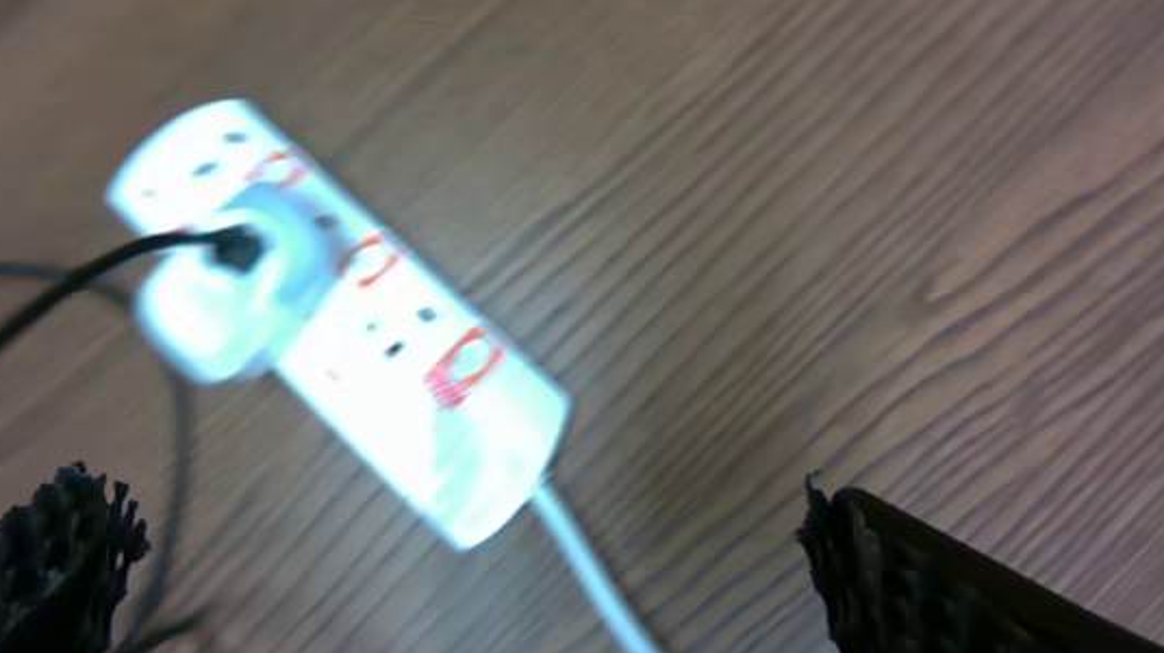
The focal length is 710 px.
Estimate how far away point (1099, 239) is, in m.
0.259
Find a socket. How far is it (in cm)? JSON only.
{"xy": [389, 354], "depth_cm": 26.1}
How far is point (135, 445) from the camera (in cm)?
29.5
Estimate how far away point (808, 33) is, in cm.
28.7
